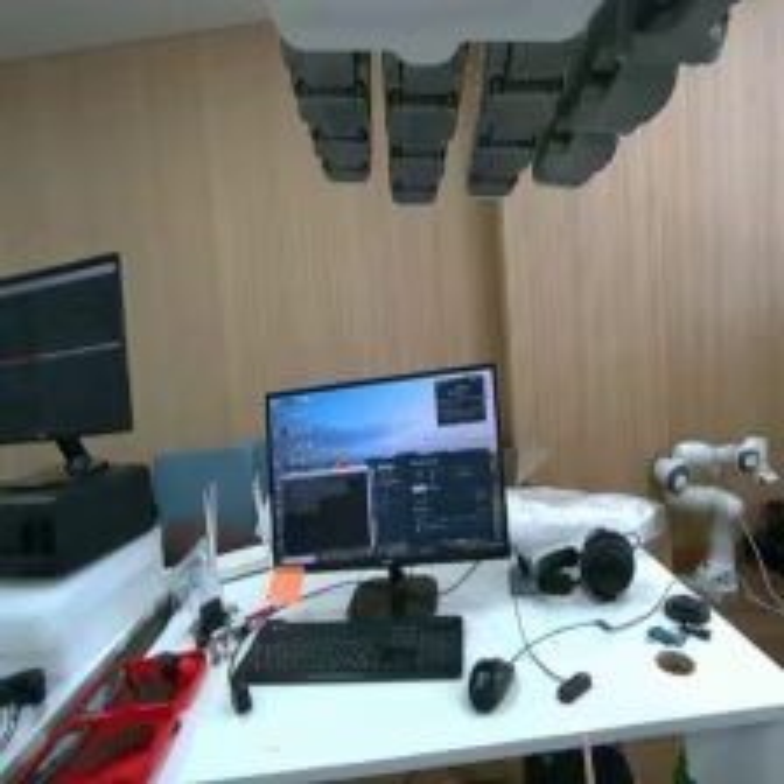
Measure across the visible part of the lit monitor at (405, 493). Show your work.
Physical size ≈ 52.1 cm
Opposite edges: (274, 502), (502, 487)
Size in pixels = √((502 − 274)² + (502 − 487)²) = 228 px
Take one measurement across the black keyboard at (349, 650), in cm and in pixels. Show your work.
Physical size ≈ 42.4 cm
Opposite edges: (249, 653), (459, 648)
Size in pixels = √((459 − 249)² + (653 − 648)²) = 210 px
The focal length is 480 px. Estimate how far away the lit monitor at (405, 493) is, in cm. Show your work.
Depth = focal length × physical size ÷ size in pixels = 480 × 52.1 ÷ 228 = 109.7 cm
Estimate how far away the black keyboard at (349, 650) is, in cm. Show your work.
Depth = focal length × physical size ÷ size in pixels = 480 × 42.4 ÷ 210 = 96.9 cm
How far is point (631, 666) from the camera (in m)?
0.82
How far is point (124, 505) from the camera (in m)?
1.22
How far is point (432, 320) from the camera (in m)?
2.82
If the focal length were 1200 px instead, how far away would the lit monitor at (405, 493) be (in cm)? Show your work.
Depth = focal length × physical size ÷ size in pixels = 1200 × 52.1 ÷ 228 = 274.2 cm
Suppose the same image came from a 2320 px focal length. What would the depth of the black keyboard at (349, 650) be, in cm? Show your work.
Depth = focal length × physical size ÷ size in pixels = 2320 × 42.4 ÷ 210 = 468.4 cm
